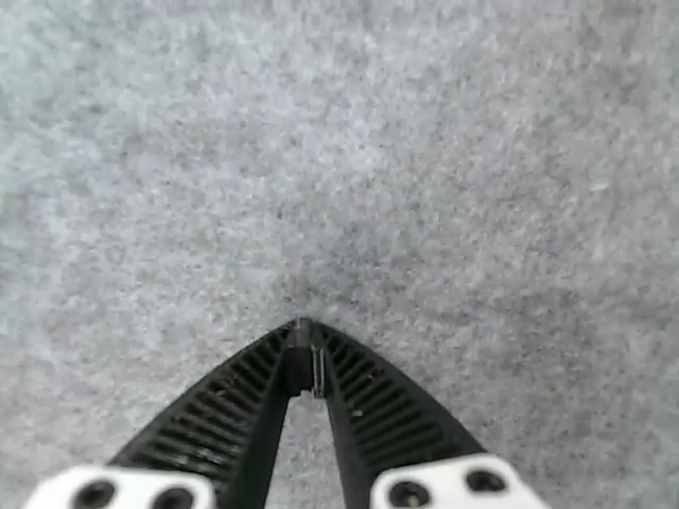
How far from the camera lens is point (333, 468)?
0.128 metres

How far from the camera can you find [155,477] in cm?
7.4

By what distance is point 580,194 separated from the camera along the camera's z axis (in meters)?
0.117

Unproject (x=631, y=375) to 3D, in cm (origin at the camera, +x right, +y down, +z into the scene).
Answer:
(7.9, 3.3, 12.6)

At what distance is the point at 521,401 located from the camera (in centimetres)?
12.6

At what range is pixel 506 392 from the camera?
126 mm

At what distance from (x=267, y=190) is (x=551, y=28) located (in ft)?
0.246

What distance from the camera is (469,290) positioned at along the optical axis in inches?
4.75

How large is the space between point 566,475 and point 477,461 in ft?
0.236

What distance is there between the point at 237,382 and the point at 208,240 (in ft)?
0.116

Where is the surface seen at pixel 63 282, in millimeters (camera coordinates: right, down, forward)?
(-64, 8, 117)

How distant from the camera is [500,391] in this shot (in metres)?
0.125

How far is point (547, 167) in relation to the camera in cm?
11.6

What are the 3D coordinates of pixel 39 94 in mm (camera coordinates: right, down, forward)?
(-65, -35, 110)

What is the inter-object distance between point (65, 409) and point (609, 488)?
0.477 ft

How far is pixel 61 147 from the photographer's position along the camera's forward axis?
0.367ft

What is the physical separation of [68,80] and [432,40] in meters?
0.083

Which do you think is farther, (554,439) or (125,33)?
(554,439)

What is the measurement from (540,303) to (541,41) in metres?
0.062
